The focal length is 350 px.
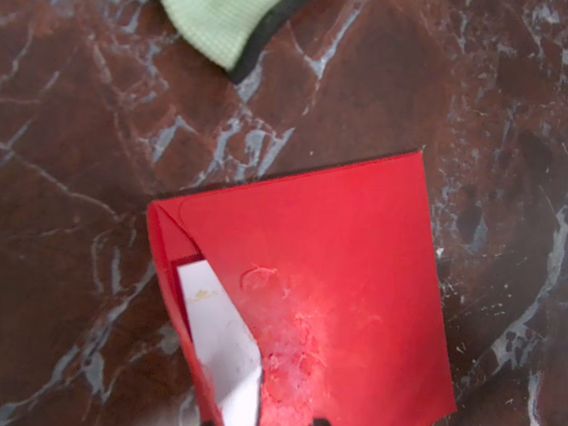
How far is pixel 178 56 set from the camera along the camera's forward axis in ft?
0.372

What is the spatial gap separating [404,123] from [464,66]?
0.045 m

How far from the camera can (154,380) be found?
10.5 cm

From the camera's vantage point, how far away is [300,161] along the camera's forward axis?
0.131 m

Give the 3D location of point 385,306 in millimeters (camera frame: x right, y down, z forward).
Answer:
(40, 36, 141)

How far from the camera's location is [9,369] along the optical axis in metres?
0.090

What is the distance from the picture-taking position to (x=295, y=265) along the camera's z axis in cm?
12.3

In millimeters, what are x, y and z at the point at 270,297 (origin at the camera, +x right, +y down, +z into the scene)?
(-5, 27, 118)

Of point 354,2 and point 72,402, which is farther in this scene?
point 354,2

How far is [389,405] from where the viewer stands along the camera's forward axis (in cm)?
14.1

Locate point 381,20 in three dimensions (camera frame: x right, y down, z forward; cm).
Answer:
(3.9, -7.2, 14.9)

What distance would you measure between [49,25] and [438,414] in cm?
19.7

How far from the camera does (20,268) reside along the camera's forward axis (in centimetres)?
9.2

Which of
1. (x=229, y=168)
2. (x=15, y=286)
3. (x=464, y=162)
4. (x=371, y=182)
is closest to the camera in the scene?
(x=15, y=286)

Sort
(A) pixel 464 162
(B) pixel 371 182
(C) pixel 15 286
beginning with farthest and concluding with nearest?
1. (A) pixel 464 162
2. (B) pixel 371 182
3. (C) pixel 15 286

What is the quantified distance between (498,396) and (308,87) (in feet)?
0.540

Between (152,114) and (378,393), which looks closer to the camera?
(152,114)

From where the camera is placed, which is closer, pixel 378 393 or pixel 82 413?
pixel 82 413

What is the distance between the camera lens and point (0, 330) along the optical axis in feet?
0.294

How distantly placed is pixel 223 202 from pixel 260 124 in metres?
0.030

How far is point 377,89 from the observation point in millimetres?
147

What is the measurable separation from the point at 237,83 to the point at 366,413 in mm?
123
